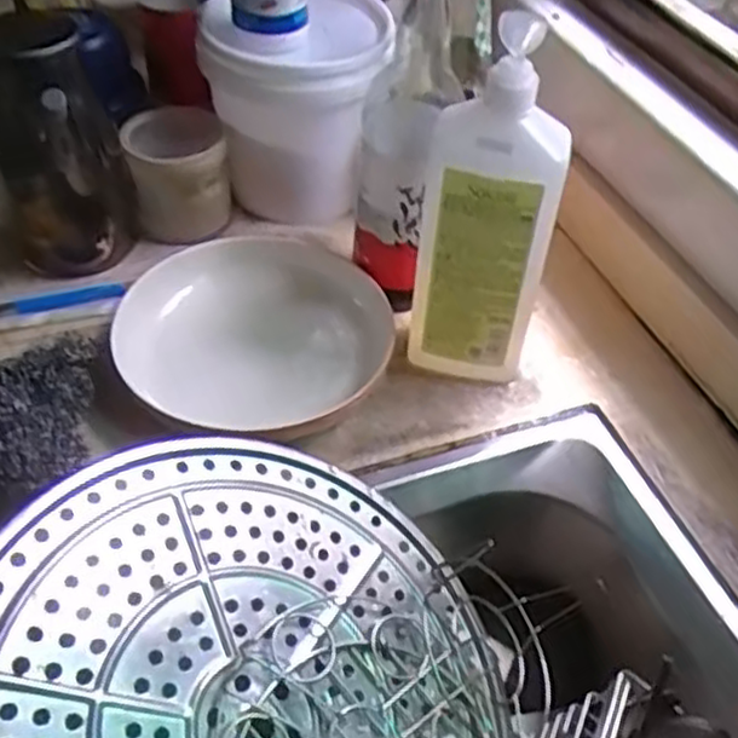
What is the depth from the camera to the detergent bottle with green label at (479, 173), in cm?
56.3
